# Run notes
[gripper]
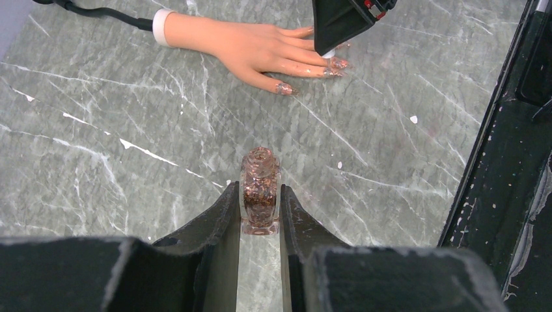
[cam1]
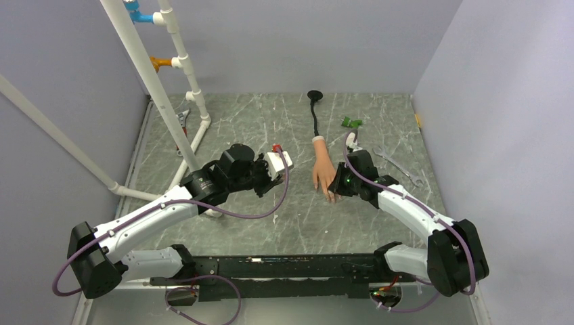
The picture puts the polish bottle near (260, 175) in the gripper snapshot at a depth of 5.3 in.
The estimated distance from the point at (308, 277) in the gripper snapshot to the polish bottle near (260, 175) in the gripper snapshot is 3.8 in.
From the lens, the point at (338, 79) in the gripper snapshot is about 14.5 in away.
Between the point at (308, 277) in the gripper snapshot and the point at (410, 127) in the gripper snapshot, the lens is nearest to the point at (308, 277) in the gripper snapshot.
